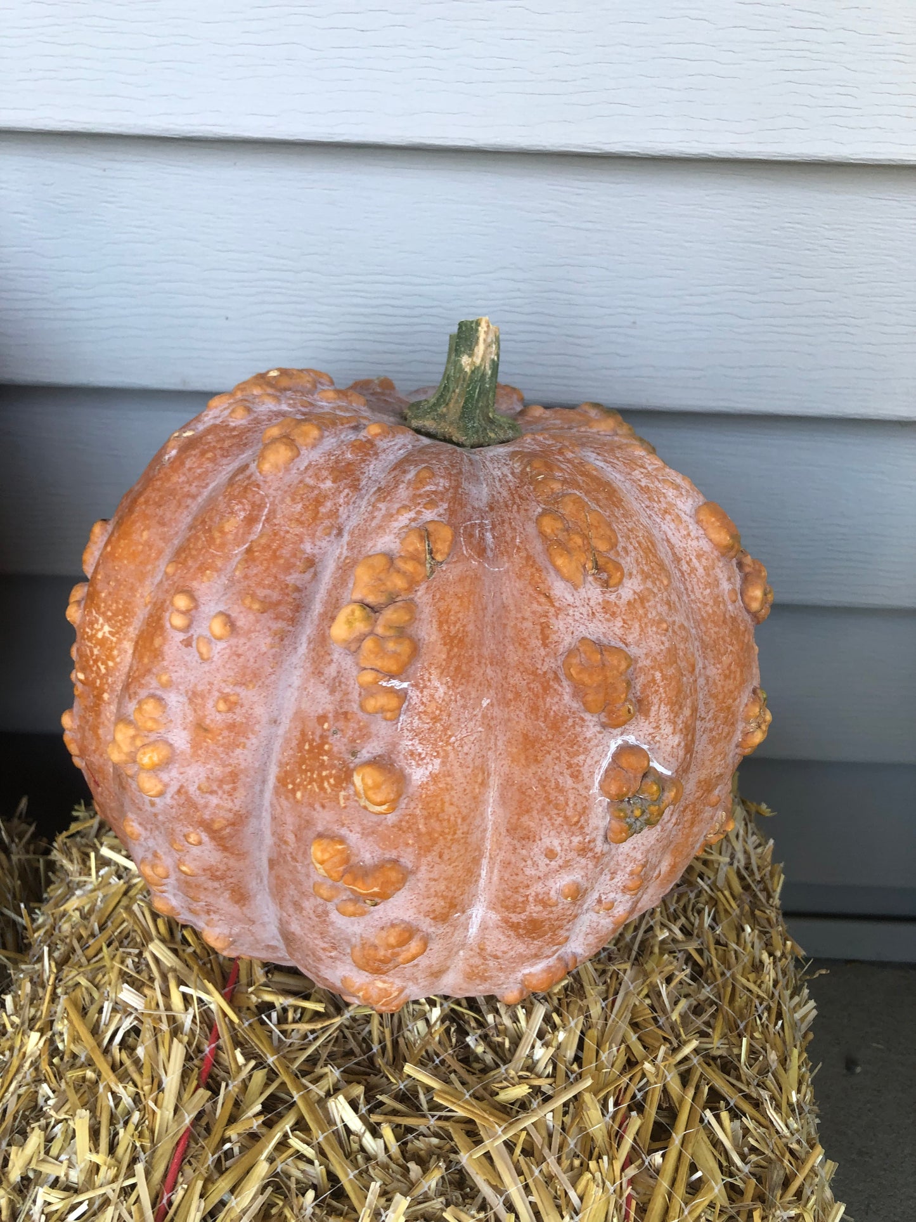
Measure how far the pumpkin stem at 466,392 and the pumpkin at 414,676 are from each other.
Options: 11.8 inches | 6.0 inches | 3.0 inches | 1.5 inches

6.0 inches

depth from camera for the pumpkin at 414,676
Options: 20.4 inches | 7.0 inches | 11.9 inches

20.4 inches

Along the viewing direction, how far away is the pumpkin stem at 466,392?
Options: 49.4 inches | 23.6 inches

23.6 inches

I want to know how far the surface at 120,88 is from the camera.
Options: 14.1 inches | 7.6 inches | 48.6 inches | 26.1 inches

26.1 inches

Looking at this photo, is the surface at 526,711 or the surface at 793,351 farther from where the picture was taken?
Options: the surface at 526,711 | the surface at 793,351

the surface at 793,351

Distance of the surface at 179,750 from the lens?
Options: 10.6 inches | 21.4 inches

21.4 inches

